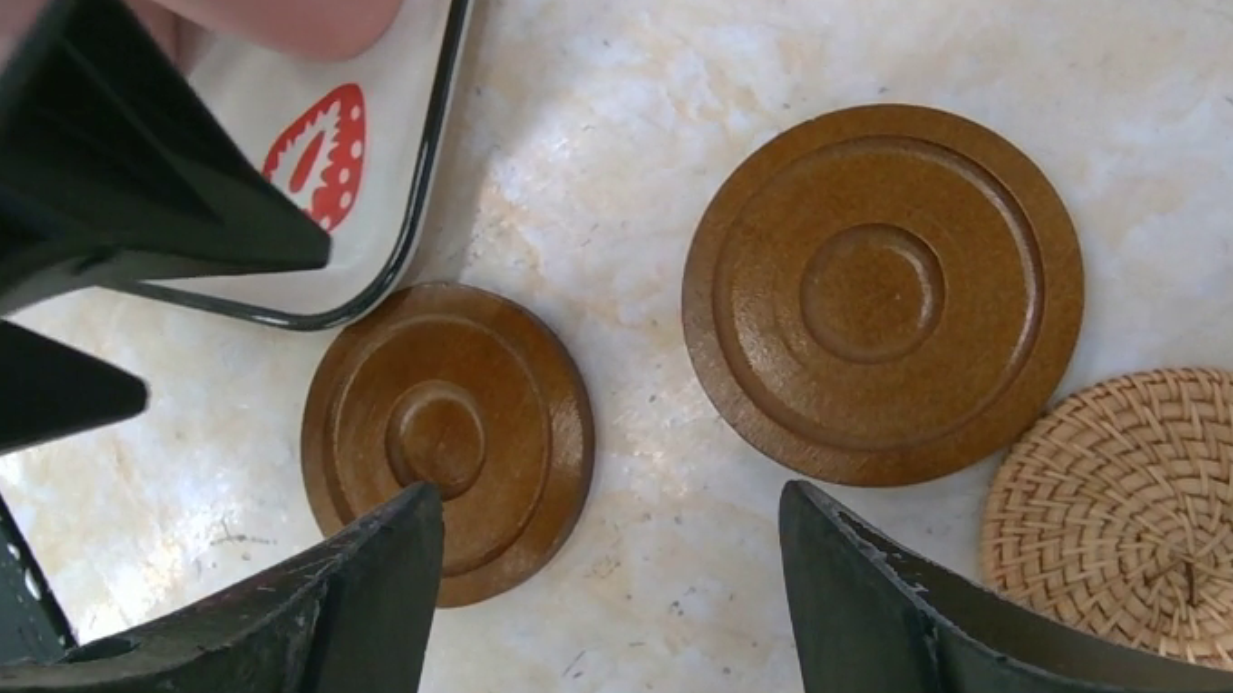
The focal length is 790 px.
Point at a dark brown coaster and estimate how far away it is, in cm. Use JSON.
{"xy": [883, 276], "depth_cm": 22.6}
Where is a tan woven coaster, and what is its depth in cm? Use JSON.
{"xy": [1194, 512], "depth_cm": 20.2}
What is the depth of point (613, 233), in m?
0.259
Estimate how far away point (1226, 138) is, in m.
0.207
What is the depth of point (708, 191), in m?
0.250
